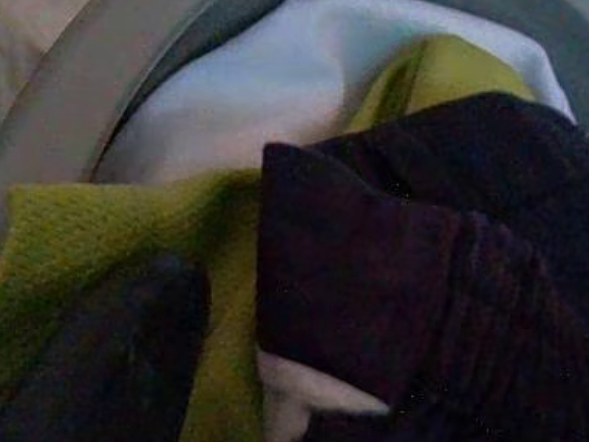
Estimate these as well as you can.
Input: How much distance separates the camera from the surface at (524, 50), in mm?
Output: 220mm
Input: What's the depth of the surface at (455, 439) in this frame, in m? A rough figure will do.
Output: 0.09m
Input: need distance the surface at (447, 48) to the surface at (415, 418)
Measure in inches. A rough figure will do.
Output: 5in
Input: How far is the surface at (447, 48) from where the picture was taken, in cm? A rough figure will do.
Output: 18cm
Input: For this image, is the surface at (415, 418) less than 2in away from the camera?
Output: no
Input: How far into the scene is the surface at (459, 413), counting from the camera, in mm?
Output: 93mm
